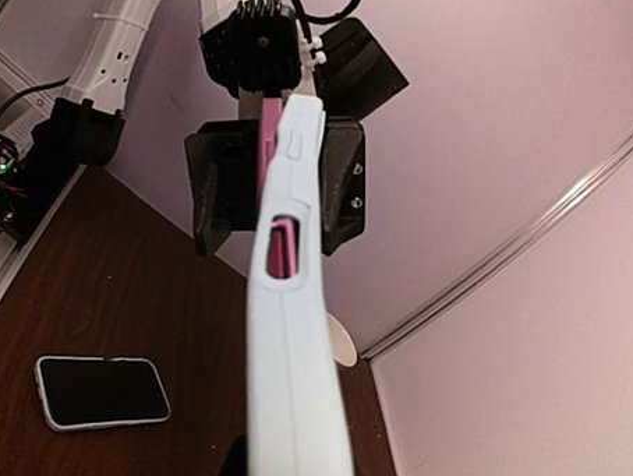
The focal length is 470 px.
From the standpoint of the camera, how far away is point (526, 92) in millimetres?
772

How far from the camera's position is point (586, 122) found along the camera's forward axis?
2.698 feet

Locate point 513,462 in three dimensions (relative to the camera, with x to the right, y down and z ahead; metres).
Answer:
(0.330, 0.376, 0.685)

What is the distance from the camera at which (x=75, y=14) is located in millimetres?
604

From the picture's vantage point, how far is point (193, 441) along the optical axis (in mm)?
496

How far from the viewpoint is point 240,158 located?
0.275 metres

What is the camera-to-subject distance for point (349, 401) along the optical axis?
0.840 meters

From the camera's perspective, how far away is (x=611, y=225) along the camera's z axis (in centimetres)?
81.8

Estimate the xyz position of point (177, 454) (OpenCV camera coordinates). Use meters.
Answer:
(-0.147, 0.238, 0.465)

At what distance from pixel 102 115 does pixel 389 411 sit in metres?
0.775

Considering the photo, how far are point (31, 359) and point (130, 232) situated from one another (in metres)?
0.292

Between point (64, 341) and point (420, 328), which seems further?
point (420, 328)

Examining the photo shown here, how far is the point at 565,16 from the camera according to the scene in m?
0.694

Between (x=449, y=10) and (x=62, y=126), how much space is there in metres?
0.591

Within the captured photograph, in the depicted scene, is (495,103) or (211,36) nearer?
(211,36)

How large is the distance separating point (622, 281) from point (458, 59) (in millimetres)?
495

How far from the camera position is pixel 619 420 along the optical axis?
60.0 cm

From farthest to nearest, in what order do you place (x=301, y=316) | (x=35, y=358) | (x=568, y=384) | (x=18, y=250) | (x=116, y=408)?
(x=568, y=384)
(x=18, y=250)
(x=116, y=408)
(x=35, y=358)
(x=301, y=316)

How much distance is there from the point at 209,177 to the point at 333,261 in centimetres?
68.9

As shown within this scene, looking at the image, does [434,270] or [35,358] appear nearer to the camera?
[35,358]

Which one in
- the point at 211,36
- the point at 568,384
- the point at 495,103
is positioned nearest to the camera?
the point at 211,36

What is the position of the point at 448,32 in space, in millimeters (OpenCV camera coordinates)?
(216, -326, 695)

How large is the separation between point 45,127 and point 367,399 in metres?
0.745
